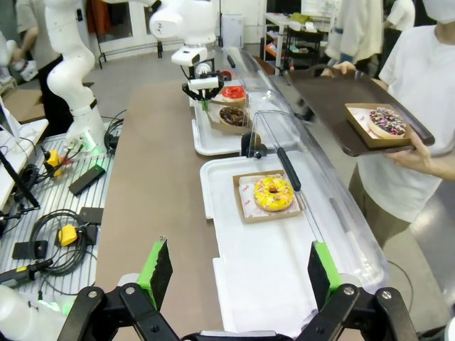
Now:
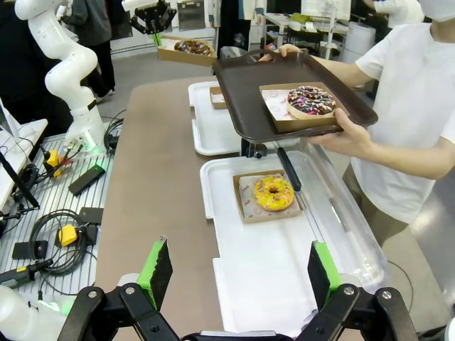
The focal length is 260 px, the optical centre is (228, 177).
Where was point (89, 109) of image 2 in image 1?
[91, 109]
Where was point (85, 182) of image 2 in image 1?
[85, 183]
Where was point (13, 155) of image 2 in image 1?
[14, 155]
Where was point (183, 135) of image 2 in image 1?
[183, 135]
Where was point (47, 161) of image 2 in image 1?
[48, 161]
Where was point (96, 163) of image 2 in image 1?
[96, 163]
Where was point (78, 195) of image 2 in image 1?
[78, 195]
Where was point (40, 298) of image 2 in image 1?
[40, 298]
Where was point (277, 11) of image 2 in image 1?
[277, 11]
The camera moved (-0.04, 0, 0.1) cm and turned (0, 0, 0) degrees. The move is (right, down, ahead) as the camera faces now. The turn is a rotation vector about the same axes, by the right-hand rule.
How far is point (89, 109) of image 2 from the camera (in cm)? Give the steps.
In image 1: (91, 109)
Lens distortion: too large to triangulate
Depth by eye ≈ 88.6 cm
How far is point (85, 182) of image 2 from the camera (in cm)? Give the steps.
In image 1: (85, 183)
Lens distortion: too large to triangulate
Depth by eye ≈ 84.2 cm
